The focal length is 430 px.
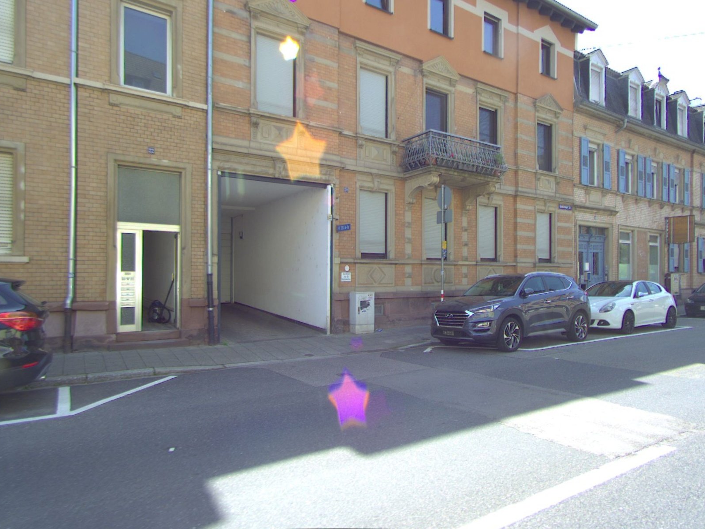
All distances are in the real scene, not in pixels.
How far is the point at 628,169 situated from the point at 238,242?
59.0 ft

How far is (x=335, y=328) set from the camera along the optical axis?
11.2m

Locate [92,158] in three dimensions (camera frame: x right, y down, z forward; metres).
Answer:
(-5.03, -1.98, 8.28)

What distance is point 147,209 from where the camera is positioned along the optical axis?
8.98m

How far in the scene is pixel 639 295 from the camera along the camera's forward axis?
12.8 m

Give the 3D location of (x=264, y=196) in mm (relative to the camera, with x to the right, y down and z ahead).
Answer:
(-2769, -2046, 13580)

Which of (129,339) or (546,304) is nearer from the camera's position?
(129,339)

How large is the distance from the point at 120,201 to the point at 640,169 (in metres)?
22.1

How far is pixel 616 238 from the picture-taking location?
19.9 m

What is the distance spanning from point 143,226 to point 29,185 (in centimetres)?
202

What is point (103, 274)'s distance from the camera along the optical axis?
27.5 feet

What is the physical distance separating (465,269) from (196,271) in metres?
8.64

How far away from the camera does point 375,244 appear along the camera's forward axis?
12451 mm

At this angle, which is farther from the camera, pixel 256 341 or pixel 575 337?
pixel 575 337

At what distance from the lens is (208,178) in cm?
943

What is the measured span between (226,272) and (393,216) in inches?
327

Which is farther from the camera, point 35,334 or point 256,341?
point 256,341

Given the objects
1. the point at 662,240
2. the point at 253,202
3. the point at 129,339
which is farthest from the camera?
the point at 662,240

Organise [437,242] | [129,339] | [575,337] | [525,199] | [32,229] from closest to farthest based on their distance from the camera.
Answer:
1. [32,229]
2. [129,339]
3. [575,337]
4. [437,242]
5. [525,199]

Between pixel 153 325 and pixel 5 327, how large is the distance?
5083mm

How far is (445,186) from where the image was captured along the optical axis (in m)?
13.8

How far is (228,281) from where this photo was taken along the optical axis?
17.7 meters

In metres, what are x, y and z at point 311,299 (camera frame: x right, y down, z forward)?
(-1.14, 0.91, 11.82)
